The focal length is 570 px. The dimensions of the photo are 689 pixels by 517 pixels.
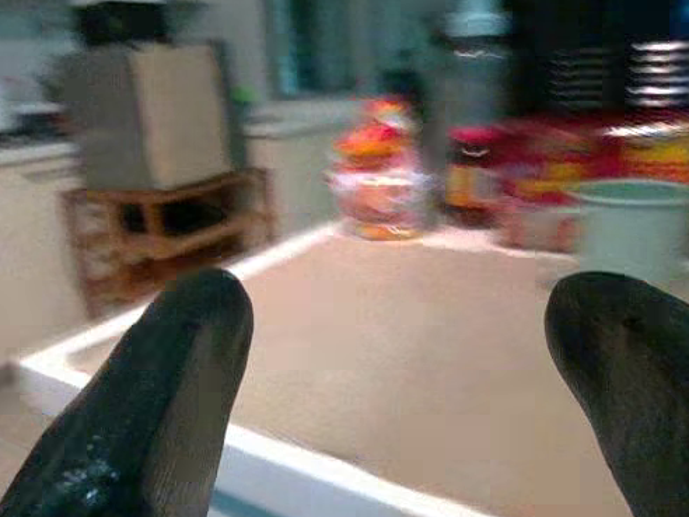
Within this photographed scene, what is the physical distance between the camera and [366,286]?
1.650 ft

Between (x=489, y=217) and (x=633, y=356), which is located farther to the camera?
(x=489, y=217)

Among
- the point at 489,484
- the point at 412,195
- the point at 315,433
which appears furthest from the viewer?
the point at 412,195

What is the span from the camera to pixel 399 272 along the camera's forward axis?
0.53 metres

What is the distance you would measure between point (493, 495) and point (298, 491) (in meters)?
0.10

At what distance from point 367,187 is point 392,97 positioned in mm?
120

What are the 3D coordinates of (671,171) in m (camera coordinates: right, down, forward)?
(0.285, -0.076, 0.484)

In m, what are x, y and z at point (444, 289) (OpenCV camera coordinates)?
(0.085, 0.026, 0.480)

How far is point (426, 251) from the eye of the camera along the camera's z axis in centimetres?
57.9

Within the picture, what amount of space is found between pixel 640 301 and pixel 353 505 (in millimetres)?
221

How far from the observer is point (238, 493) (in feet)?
1.02

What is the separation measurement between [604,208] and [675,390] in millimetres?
381

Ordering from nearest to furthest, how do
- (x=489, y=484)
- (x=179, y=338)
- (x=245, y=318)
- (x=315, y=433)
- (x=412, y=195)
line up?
1. (x=179, y=338)
2. (x=245, y=318)
3. (x=489, y=484)
4. (x=315, y=433)
5. (x=412, y=195)

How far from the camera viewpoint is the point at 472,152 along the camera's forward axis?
627mm

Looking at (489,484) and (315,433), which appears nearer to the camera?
(489,484)

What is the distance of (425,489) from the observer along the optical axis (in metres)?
0.26

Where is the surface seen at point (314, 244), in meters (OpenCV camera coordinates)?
(-0.033, -0.016, 0.625)

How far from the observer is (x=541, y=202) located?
546 millimetres

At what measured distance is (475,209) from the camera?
64.1 cm

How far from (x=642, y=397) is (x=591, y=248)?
0.39 meters

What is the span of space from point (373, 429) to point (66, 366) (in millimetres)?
208

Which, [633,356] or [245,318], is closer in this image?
[633,356]

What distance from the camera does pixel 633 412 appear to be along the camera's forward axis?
0.08 m
